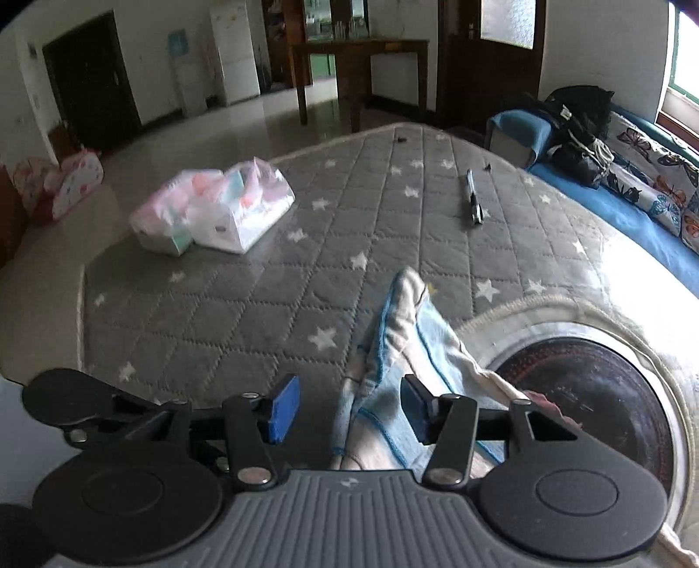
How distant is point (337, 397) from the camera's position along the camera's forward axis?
0.765 feet

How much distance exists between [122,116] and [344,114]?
10.245 ft

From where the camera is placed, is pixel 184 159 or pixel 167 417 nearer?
pixel 167 417

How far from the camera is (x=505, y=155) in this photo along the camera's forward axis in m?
1.163

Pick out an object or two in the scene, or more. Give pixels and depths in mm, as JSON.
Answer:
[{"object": "pen", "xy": [474, 200], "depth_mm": 379}, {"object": "black bag", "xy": [580, 114], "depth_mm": 1134}]

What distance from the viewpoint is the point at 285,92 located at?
3.741m

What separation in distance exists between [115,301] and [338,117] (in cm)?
296.7

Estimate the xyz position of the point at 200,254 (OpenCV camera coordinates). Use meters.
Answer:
(-0.179, -0.056, 0.356)

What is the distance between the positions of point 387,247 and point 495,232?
0.137m

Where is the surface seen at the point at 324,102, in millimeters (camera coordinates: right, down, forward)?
(-291, -2257, 3169)

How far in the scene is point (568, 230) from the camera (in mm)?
355

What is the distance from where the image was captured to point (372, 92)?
8.890 ft

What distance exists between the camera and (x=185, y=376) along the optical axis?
25.0cm

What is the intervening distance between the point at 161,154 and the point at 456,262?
3.360 m

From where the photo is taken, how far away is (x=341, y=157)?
0.501 m

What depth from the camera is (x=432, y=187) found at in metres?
0.422

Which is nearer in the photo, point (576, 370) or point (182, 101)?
point (576, 370)

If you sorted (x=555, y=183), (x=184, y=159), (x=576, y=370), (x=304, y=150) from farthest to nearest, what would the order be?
1. (x=184, y=159)
2. (x=555, y=183)
3. (x=304, y=150)
4. (x=576, y=370)
